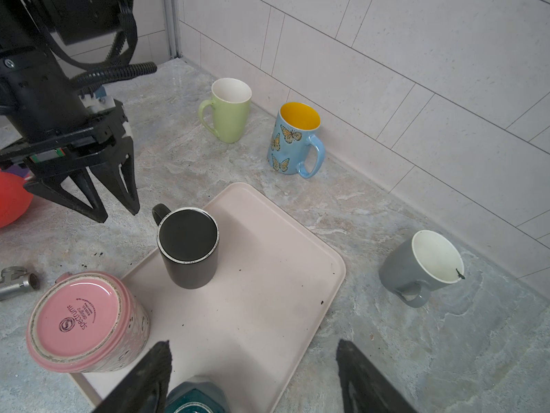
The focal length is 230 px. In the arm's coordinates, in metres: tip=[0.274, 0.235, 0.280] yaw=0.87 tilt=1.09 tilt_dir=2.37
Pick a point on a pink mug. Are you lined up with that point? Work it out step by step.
Pink mug: pixel (89, 323)
Going straight down, the gripper lands at: (221, 385)
Error right in the picture: about -0.133 m
Error up in the picture: about 0.042 m
Picture right, in the arm's axes = (cos(yaw), sin(yaw)) = (cos(0.87), sin(0.87)) = (0.645, 0.764)
Picture up, in the arm's axes = (-sin(yaw), cos(yaw)) = (-0.764, 0.645)
Move = error right * picture right + error up * picture up = -0.133 * (0.645, 0.764) + 0.042 * (-0.764, 0.645) = (-0.118, -0.075) m
New position = tip + move = (0.274, 0.235) + (-0.118, -0.075) = (0.156, 0.160) m
Length of the move = sqrt((-0.118)^2 + (-0.075)^2) = 0.140 m
Lined up (within 0.02 m)? 0.140 >= 0.02, so no
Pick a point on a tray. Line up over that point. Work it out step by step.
Tray: pixel (240, 327)
Going straight down, the gripper lands at: (221, 385)
Error right in the picture: about 0.023 m
Error up in the picture: about 0.067 m
Picture right, in the arm's axes = (cos(yaw), sin(yaw)) = (cos(0.87), sin(0.87)) = (0.645, 0.764)
Picture up, in the arm's axes = (-sin(yaw), cos(yaw)) = (-0.764, 0.645)
Move = error right * picture right + error up * picture up = 0.023 * (0.645, 0.764) + 0.067 * (-0.764, 0.645) = (-0.036, 0.061) m
New position = tip + move = (0.274, 0.235) + (-0.036, 0.061) = (0.238, 0.296) m
Length of the move = sqrt((-0.036)^2 + 0.061^2) = 0.071 m
Already lined up (within 0.02 m)? 0.071 >= 0.02, so no
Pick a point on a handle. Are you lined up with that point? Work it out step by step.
Handle: pixel (316, 142)
Going straight down, the gripper lands at: (221, 385)
Error right in the picture: about 0.147 m
Error up in the picture: about 0.352 m
Picture right, in the arm's axes = (cos(yaw), sin(yaw)) = (cos(0.87), sin(0.87)) = (0.645, 0.764)
Picture up, in the arm's axes = (-sin(yaw), cos(yaw)) = (-0.764, 0.645)
Move = error right * picture right + error up * picture up = 0.147 * (0.645, 0.764) + 0.352 * (-0.764, 0.645) = (-0.174, 0.339) m
New position = tip + move = (0.274, 0.235) + (-0.174, 0.339) = (0.100, 0.574) m
Length of the move = sqrt((-0.174)^2 + 0.339^2) = 0.381 m
Lined up (within 0.02 m)? 0.381 >= 0.02, so no
